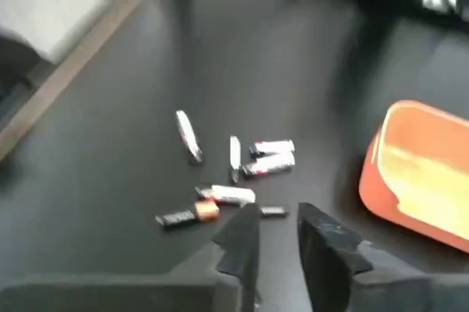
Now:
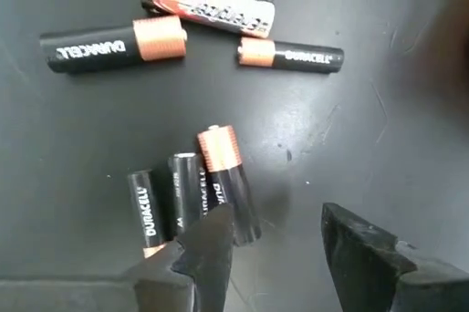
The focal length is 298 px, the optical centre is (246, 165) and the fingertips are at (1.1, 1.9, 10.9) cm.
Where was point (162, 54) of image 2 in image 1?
[208, 217]
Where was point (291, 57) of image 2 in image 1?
[265, 212]
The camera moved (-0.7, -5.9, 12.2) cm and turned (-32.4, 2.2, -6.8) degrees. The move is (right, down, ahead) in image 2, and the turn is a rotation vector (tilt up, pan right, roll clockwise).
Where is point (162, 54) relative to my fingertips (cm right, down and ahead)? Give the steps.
In image 1: (208, 217)
Lens distortion: small
Corrected for the turn = (208, 217) rotated by (32.4, -2.2, 6.8) degrees = (197, 35)
Disparity in x = 197 - 162 = 35 px
Pixels from centre = 197 - 246 = -49 px
Depth = (focal length * move right - pixels from centre * move ahead) / disparity = (298 * (-0.7) - (-49) * 12.2) / 35 = (-208.6 - (-597.8)) / 35 = 389.2 / 35 = 11.1 cm
Right of the camera = (x - centre x) * depth / focal length = (162 - 246) * 11.1 / 298 = -3.1 cm
Down from the camera = (y - centre y) * depth / focal length = (54 - 165) * 11.1 / 298 = -4.1 cm
Offset = (right, down, depth) - fingertips = (-3.1, -4.1, 11.1) - (1.1, 1.9, 10.9) = (-4.2, -6.0, 0.2) cm
Between the fingers? no
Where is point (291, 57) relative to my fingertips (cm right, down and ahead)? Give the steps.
In image 1: (265, 212)
Lens distortion: small
Corrected for the turn = (265, 212) rotated by (32.4, -2.2, 6.8) degrees = (259, 38)
Disparity in x = 259 - 291 = -32 px
Pixels from centre = 259 - 246 = 13 px
Depth = (focal length * move right - pixels from centre * move ahead) / disparity = (298 * (-0.7) - 13 * 12.2) / (-32) = (-208.6 - 158.6) / (-32) = -367.2 / (-32) = 11.5 cm
Right of the camera = (x - centre x) * depth / focal length = (291 - 246) * 11.5 / 298 = 1.7 cm
Down from the camera = (y - centre y) * depth / focal length = (57 - 165) * 11.5 / 298 = -4.2 cm
Offset = (right, down, depth) - fingertips = (1.7, -4.2, 11.5) - (1.1, 1.9, 10.9) = (0.6, -6.1, 0.6) cm
Between the fingers? no
